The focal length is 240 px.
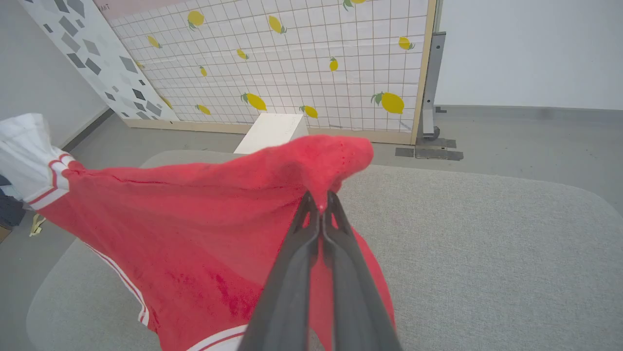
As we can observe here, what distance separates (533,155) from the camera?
0.815 metres

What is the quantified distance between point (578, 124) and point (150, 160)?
1488 mm

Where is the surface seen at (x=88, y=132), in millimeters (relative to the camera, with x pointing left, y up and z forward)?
(1635, 311, 1684)

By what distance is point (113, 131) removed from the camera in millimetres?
1644

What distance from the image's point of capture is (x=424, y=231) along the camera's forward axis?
1.253 ft

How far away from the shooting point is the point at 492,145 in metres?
0.878

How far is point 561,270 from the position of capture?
1.022ft

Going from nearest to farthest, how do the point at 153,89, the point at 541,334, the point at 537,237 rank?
the point at 541,334 < the point at 537,237 < the point at 153,89

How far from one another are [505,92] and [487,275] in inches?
34.55

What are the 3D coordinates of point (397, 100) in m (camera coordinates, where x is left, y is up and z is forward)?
(-0.299, 0.266, 0.854)

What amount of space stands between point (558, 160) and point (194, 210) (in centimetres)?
110.7

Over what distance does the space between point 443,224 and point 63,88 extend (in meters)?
2.274

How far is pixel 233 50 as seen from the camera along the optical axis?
90.6 centimetres

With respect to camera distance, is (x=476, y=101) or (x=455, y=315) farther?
(x=476, y=101)

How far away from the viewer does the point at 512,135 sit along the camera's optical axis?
2.923 ft

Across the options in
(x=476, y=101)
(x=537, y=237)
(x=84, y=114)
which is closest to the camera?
(x=537, y=237)

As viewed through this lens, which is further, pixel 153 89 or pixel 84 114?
pixel 84 114

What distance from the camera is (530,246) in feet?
1.108

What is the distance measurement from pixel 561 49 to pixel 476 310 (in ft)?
3.090

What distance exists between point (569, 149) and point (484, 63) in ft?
1.376

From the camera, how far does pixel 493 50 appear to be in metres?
0.807

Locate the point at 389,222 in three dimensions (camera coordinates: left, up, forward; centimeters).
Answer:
(-12.8, -7.9, 40.3)

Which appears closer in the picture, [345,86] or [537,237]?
[537,237]
